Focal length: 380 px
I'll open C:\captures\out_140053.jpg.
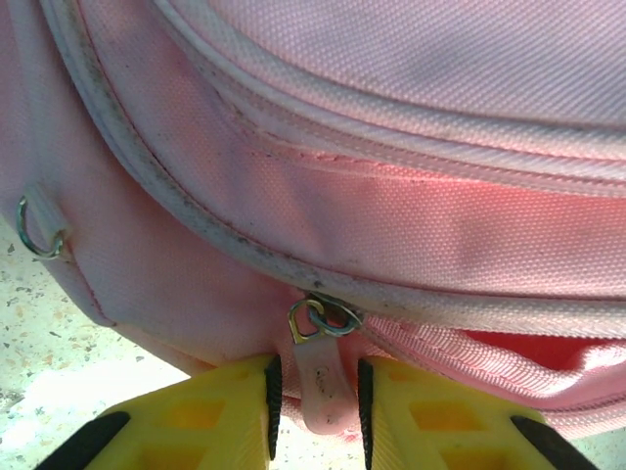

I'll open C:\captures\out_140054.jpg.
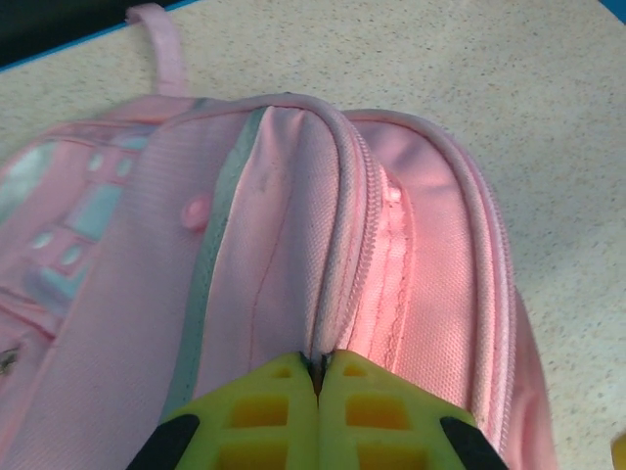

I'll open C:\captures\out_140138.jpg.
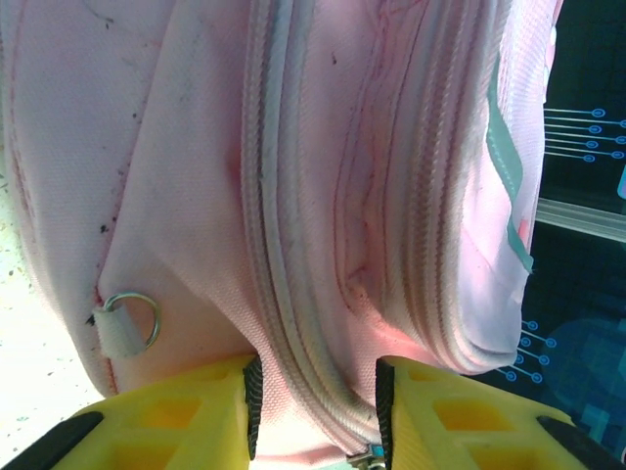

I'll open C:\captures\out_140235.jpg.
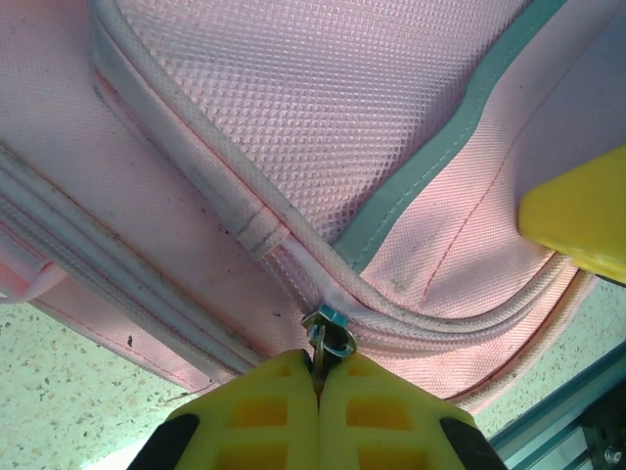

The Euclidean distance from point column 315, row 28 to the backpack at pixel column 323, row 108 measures 2.0 cm.
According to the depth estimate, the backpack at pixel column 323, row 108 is 8.5 cm from the camera.
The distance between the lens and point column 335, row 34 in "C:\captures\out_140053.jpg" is 5.9 cm.
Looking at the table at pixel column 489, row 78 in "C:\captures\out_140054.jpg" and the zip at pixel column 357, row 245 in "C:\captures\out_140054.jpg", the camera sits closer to the zip.
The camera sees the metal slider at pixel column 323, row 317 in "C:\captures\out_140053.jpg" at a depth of 8.1 cm.
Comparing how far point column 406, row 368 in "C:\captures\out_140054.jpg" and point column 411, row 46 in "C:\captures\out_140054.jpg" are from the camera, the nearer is point column 406, row 368 in "C:\captures\out_140054.jpg".
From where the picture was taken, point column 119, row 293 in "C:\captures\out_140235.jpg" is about 7.7 cm away.
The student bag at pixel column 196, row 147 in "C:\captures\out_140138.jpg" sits 7.5 cm from the camera.
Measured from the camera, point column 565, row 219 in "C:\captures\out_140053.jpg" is 6.5 cm away.
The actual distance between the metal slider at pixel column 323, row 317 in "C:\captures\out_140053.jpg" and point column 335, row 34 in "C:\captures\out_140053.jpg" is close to 5.3 cm.
